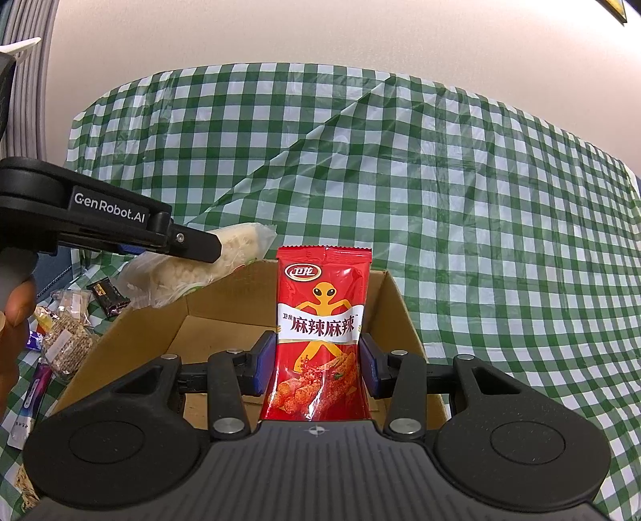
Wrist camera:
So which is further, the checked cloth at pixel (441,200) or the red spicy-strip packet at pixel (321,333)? The checked cloth
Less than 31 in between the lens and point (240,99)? Yes
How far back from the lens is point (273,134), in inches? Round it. 21 in
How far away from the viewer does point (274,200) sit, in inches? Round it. 21 in
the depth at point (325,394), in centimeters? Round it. 13 cm
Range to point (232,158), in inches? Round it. 22 in
